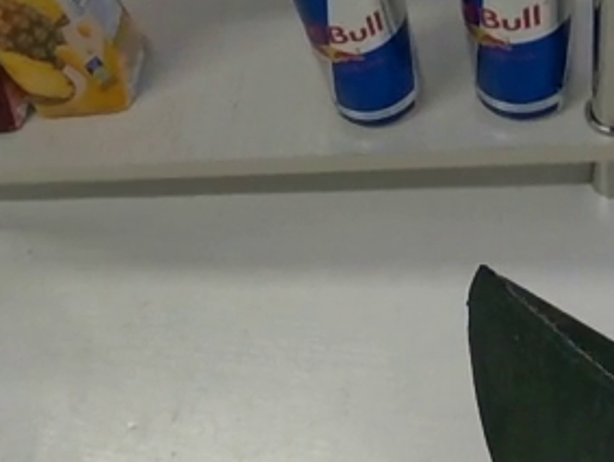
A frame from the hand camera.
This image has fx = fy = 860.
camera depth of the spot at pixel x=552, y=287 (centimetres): 47.7
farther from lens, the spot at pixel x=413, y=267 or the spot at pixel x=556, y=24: spot at pixel x=413, y=267
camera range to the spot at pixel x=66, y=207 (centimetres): 59.5
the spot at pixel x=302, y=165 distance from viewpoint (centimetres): 49.1
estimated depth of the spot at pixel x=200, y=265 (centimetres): 54.3
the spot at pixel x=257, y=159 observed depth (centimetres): 49.2
